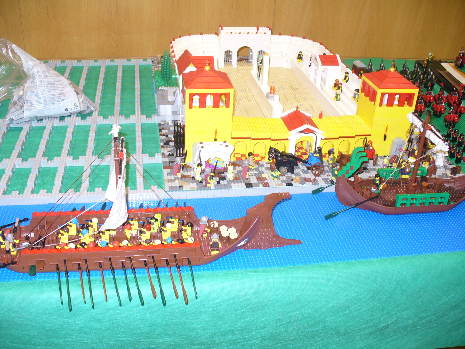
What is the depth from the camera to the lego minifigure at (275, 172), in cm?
118.8
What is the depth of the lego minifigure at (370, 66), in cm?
207.6
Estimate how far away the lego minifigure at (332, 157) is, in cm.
126.4
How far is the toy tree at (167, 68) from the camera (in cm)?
170.8
